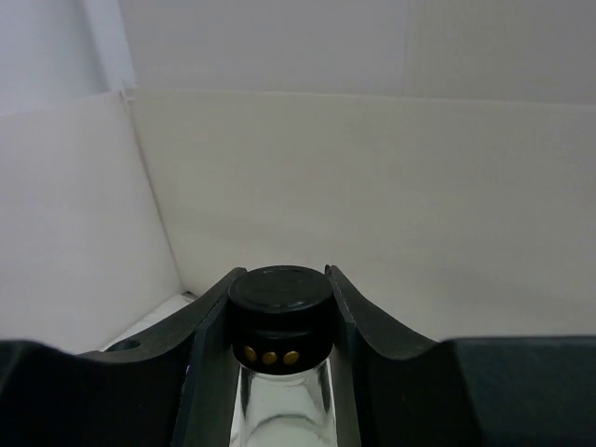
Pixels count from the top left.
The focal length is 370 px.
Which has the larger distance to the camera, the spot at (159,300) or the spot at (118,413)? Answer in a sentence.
The spot at (159,300) is farther.
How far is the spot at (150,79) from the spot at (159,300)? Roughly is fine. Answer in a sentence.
I get 58 cm.
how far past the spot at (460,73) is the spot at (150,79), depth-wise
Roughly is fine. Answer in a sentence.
It's 33 cm deeper.
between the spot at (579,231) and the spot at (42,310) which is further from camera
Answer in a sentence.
The spot at (42,310) is the farther one.
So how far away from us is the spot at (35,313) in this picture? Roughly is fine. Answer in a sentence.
It's roughly 76 cm from the lens.
